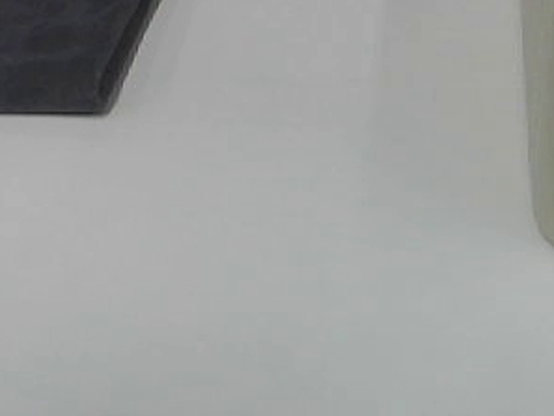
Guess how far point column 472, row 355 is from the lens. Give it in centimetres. The camera is 42.0 centimetres from point column 472, row 355.
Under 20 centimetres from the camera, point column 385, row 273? No
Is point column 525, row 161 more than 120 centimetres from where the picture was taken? No
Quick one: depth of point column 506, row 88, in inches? 21.4 inches, roughly.
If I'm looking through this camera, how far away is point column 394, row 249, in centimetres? Depth: 46.6 centimetres.
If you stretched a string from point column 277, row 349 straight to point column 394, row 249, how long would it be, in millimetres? Close to 83 millimetres.
